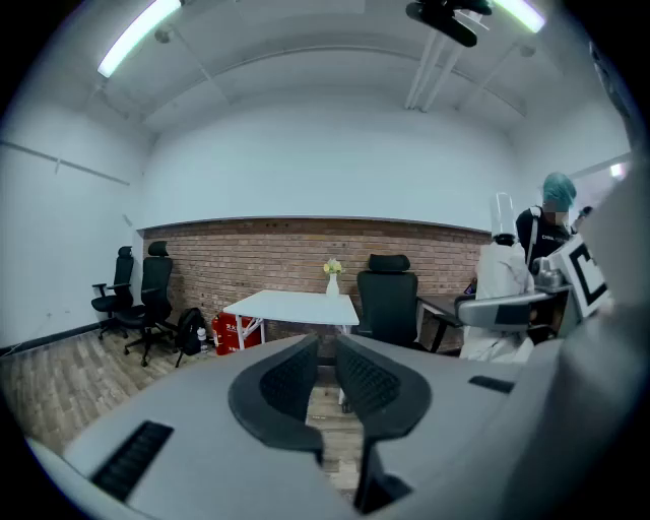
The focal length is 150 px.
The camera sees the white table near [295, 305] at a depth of 1.03 m.
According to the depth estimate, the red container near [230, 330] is 1.26 m from the camera.
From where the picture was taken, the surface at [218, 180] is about 1.29 m away.
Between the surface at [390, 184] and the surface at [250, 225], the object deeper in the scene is the surface at [250, 225].
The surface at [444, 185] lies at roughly 1.18 m from the camera.
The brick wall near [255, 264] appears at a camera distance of 1.43 m.
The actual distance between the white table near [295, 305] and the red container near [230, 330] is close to 0.83 m.
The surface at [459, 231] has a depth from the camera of 1.31 m.
